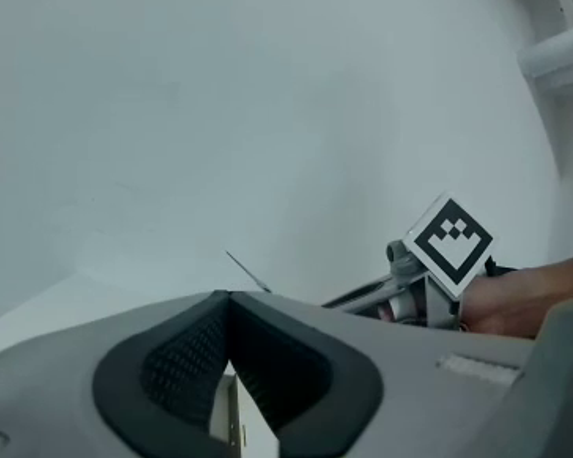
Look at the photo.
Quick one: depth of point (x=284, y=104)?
577 mm

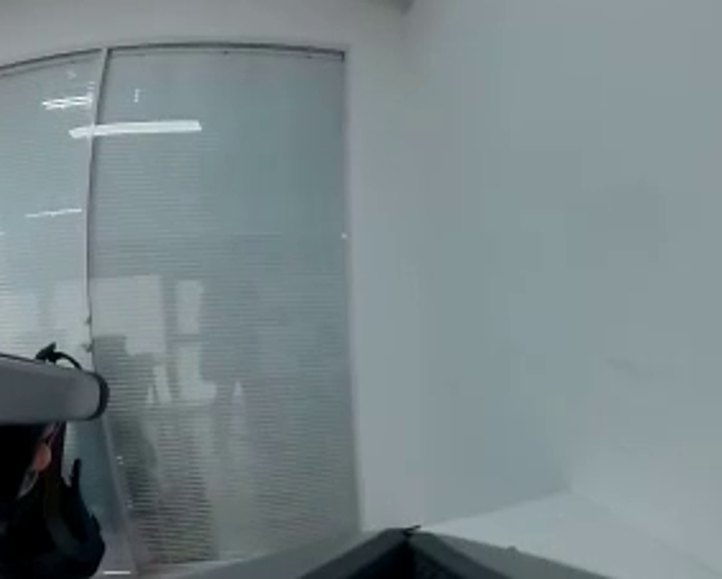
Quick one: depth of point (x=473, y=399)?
1112 mm

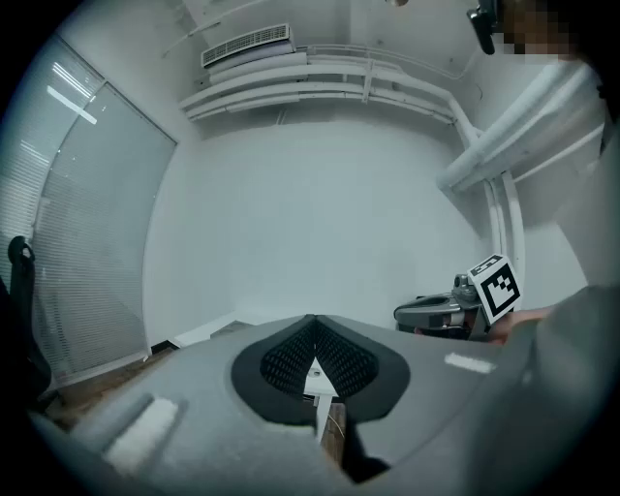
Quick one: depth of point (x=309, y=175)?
1155 mm

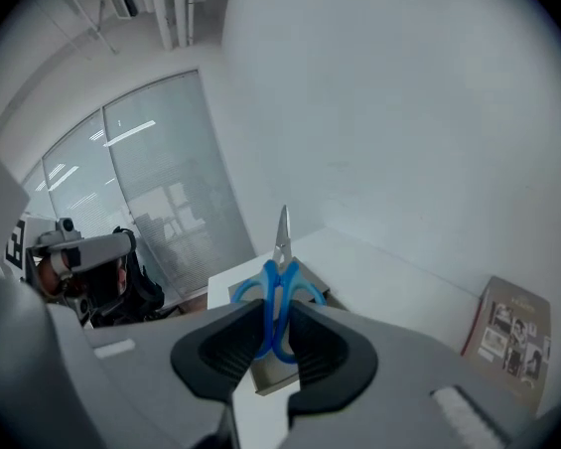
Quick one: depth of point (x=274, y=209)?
1411 mm

